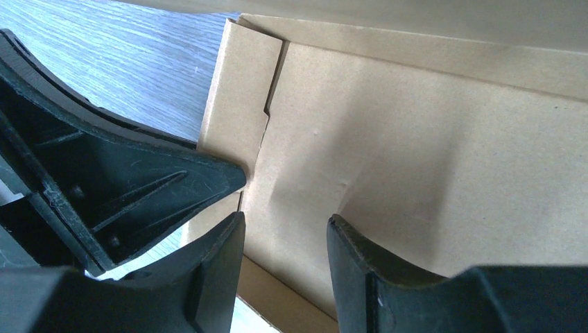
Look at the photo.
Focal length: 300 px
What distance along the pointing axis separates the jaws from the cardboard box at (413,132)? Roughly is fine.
1 centimetre.
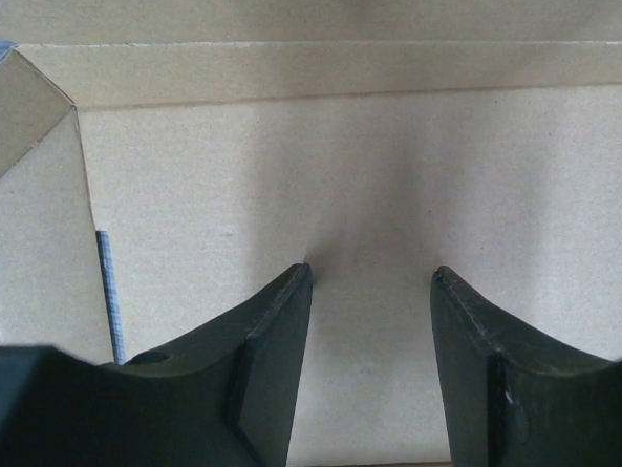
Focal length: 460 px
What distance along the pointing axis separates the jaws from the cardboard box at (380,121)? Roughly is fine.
3 centimetres.
